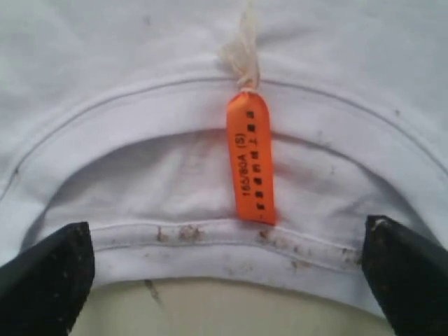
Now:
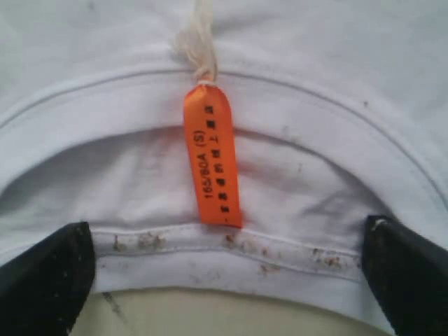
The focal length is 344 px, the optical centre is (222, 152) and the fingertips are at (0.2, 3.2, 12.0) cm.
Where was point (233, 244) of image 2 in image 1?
[266, 239]
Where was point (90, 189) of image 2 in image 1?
[138, 184]
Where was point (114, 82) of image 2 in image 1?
[164, 88]
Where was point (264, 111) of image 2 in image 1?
[301, 117]
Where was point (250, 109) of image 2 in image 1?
[287, 115]
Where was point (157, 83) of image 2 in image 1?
[203, 90]
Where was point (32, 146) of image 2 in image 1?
[90, 144]
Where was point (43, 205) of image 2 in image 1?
[96, 196]
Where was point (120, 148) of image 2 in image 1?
[167, 147]
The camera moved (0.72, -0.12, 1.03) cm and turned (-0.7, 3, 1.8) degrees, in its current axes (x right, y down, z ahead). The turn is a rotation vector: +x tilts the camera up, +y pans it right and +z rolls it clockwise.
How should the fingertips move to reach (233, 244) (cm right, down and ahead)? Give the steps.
In image 1: (266, 239)
Lens distortion: small
Corrected for the turn = (266, 239) rotated by (0.7, -3, -1.8) degrees = (250, 233)
Disparity in x = 250 − 233 = 17 px
Pixels from centre = 250 − 222 = 28 px
Depth = (focal length × move right − pixels from centre × move ahead) ÷ disparity = (344 × 0.72 − 28 × 1.03) ÷ 17 = (247.68 − 28.84) ÷ 17 = 218.84 ÷ 17 = 12.9 cm
Right of the camera = (x − centre x) × depth ÷ focal length = (233 − 222) × 12.9 ÷ 344 = 0.4 cm
Down from the camera = (y − centre y) × depth ÷ focal length = (244 − 152) × 12.9 ÷ 344 = 3.4 cm
From the fingertips = (right, down, depth) − fingertips = (0.4, 3.4, 12.9) − (0.2, 3.2, 12.0) = (0.2, 0.2, 0.9) cm
Between the fingers? maybe
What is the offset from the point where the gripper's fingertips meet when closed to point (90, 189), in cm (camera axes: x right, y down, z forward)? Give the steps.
In image 1: (138, 184)
Lens distortion: small
Corrected for the turn = (138, 184) rotated by (0.7, -3, -1.8) degrees = (120, 183)
Disparity in x = 120 − 90 = 30 px
Pixels from centre = 120 − 222 = -102 px
Depth = (focal length × move right − pixels from centre × move ahead) ÷ disparity = (344 × 0.72 − (-102) × 1.03) ÷ 30 = (247.68 − (-105.06)) ÷ 30 = 352.74 ÷ 30 = 11.8 cm
Right of the camera = (x − centre x) × depth ÷ focal length = (90 − 222) × 11.8 ÷ 344 = -4.5 cm
Down from the camera = (y − centre y) × depth ÷ focal length = (189 − 152) × 11.8 ÷ 344 = 1.3 cm
From the fingertips = (right, down, depth) − fingertips = (-4.5, 1.3, 11.8) − (0.2, 3.2, 12.0) = (-4.7, -1.9, -0.2) cm
Between the fingers? no
